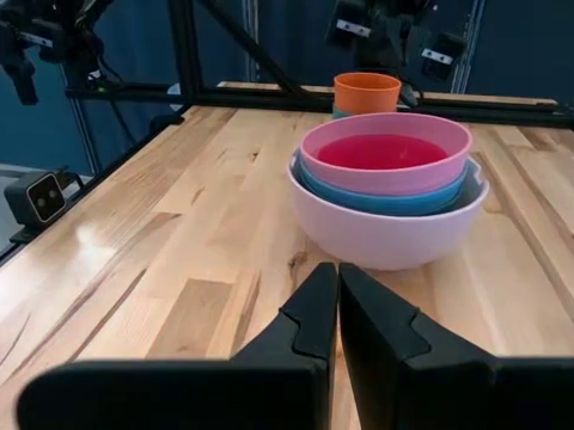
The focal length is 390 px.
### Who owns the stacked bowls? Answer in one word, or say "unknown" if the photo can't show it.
Unknown

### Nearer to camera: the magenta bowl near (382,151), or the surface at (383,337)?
the surface at (383,337)

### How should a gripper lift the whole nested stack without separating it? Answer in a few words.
Support the outermost one from below

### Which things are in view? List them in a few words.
Nested bowls, orange cup-like container, wooden table, black gripper, robot arms

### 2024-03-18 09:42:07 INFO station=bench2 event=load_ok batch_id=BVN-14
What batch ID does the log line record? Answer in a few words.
BVN-14

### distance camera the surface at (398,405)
6.0 cm

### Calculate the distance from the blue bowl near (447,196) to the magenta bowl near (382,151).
11.8 cm

